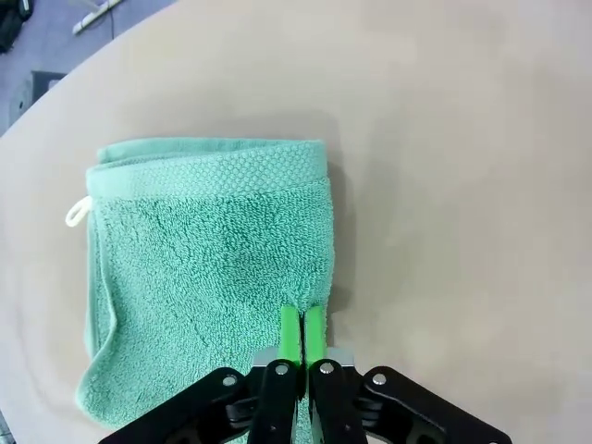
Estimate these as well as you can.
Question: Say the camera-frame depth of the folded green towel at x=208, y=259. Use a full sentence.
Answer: The folded green towel at x=208, y=259 sits 6 inches from the camera.

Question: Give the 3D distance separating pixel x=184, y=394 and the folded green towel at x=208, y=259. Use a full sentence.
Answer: Measured point to point, pixel x=184, y=394 and the folded green towel at x=208, y=259 are 3 inches apart.

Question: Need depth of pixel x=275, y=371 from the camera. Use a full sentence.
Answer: The camera depth at pixel x=275, y=371 is 4 inches.

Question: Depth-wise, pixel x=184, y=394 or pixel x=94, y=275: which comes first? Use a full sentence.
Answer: In the comparison between pixel x=184, y=394 and pixel x=94, y=275, the closer to the camera is pixel x=184, y=394.

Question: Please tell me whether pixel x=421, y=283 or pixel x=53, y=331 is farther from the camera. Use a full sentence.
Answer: In terms of distance to the camera, between pixel x=421, y=283 and pixel x=53, y=331 the larger belongs to pixel x=53, y=331.

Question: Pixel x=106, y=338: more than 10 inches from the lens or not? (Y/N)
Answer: N

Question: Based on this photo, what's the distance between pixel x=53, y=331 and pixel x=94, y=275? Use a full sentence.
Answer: The direct distance between pixel x=53, y=331 and pixel x=94, y=275 works out to 7 inches.

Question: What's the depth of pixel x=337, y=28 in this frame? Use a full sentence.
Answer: From the viewpoint of this photo, pixel x=337, y=28 is 6 inches away.

